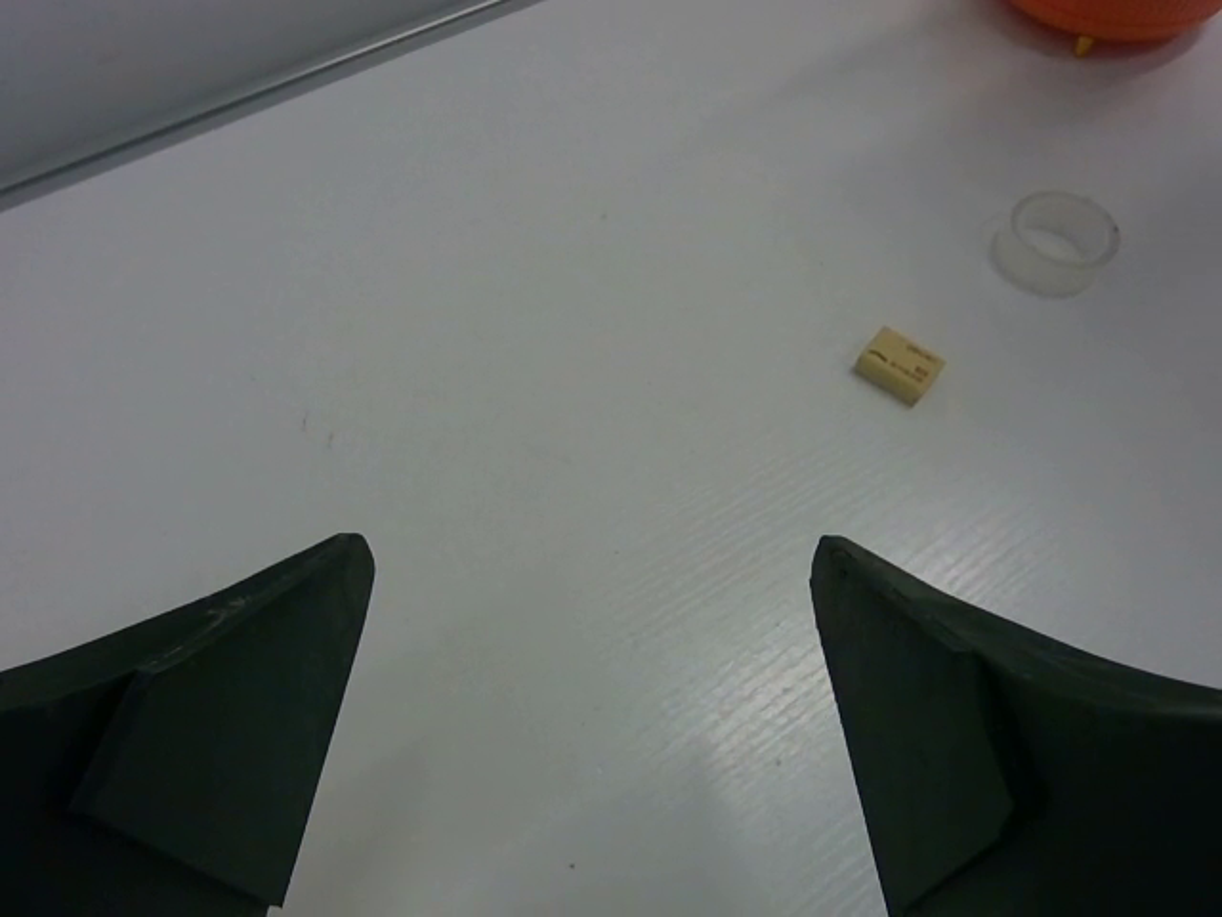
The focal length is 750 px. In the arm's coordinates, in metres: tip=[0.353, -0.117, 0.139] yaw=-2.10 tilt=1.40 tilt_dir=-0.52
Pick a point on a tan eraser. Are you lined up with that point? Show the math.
Tan eraser: pixel (898, 363)
Spot straight below the gripper: (614, 704)
Gap right in the image ≈ 0.125 m
Gap up in the image ≈ 0.141 m
Image right, in the arm's axes = (cos(yaw), sin(yaw)) = (cos(-2.10), sin(-2.10)) = (-0.505, -0.863)
Image up, in the arm's axes = (-sin(yaw), cos(yaw)) = (0.863, -0.505)
Move = gap right · image right + gap up · image up = 0.125 · (-0.505, -0.863) + 0.141 · (0.863, -0.505) = (0.059, -0.179) m
New position = tip + move = (0.353, -0.117) + (0.059, -0.179) = (0.412, -0.296) m
Length of the move = √(0.059² + (-0.179)²) = 0.188 m
Lined up (within 0.02 m)? 0.188 ≥ 0.02, so no
